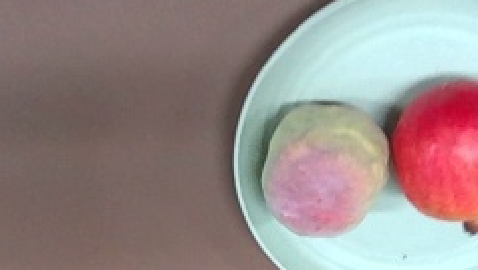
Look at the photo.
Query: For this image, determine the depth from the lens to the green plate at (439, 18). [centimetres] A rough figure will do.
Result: It's roughly 44 centimetres from the lens.
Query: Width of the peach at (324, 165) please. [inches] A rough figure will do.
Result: The peach at (324, 165): about 3 inches.
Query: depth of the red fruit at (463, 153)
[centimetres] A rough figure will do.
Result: Somewhere near 41 centimetres.
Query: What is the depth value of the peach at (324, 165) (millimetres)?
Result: 429 millimetres from the camera.
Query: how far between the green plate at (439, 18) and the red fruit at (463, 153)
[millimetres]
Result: roughly 81 millimetres
